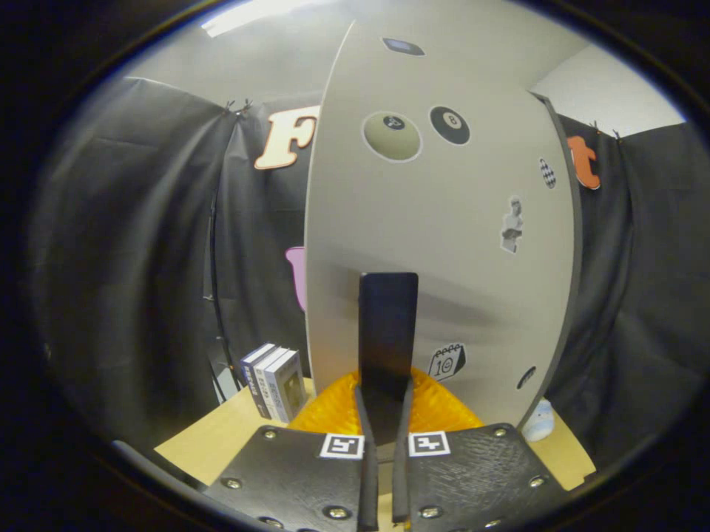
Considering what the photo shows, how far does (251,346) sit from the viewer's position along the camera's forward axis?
816 mm

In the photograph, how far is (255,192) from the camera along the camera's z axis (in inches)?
30.13

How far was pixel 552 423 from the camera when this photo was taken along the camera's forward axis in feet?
1.178

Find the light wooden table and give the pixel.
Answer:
[220,443]

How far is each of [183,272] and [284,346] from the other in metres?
0.477

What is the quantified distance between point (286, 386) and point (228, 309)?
0.410 metres

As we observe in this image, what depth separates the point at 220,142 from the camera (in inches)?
29.80

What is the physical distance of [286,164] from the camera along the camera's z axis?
738 mm

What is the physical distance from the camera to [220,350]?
83.9 centimetres

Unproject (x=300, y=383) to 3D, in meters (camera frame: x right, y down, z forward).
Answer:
(-0.183, 0.415, 0.662)

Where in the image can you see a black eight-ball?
(450, 125)

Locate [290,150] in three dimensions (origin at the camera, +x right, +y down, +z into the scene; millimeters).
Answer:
(-237, -457, 733)

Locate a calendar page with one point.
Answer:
(447,362)

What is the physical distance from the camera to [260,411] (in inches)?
22.96

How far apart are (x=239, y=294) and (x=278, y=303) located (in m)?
0.163

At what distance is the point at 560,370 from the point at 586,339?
0.189 meters

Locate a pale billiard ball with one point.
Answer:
[393, 136]

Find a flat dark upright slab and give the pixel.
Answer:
(387, 332)

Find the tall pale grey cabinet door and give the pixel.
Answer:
(427, 244)

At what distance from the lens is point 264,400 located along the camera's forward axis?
1.883ft
